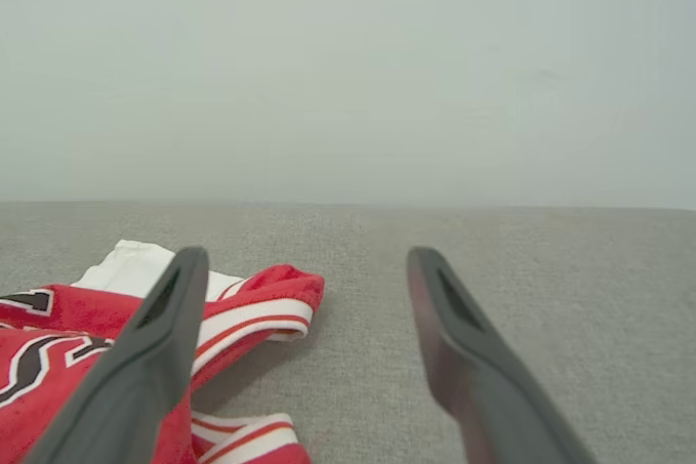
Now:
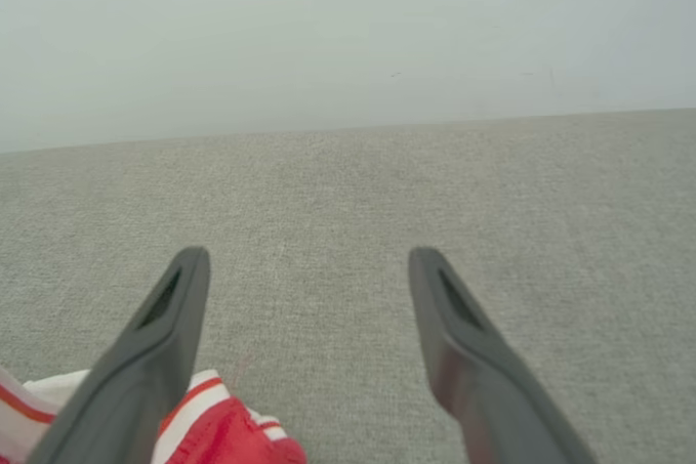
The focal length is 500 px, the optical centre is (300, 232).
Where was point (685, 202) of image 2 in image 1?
[651, 304]
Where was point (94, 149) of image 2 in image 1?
[93, 207]
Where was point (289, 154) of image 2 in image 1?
[282, 228]
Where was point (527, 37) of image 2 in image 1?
[510, 129]
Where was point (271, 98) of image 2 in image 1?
[267, 167]
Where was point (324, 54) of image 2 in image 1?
[320, 131]
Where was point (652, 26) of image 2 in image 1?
[626, 127]
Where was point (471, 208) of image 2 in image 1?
hidden
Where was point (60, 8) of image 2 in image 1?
[73, 69]
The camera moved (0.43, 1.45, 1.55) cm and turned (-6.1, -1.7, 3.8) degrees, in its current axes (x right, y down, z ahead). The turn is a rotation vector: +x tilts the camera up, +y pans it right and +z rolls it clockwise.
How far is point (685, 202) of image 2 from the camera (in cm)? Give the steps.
In image 1: (651, 304)
Lens distortion: too large to triangulate
Depth ≈ 27.7 cm
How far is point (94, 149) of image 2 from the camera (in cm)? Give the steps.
In image 1: (93, 207)
Lens distortion: small
Without the rotation = (93, 207) rotated by (6.1, 1.7, -3.8) degrees = (105, 167)
Disparity in y = 167 − 149 = 18 px
Pixels from centre = 167 − 232 = -65 px
Depth = (focal length × move down − pixels from centre × move ahead) / disparity = (500 × 1.45 − (-65) × 1.55) / 18 = (725 − (-100.75)) / 18 = 825.75 / 18 = 45.9 cm
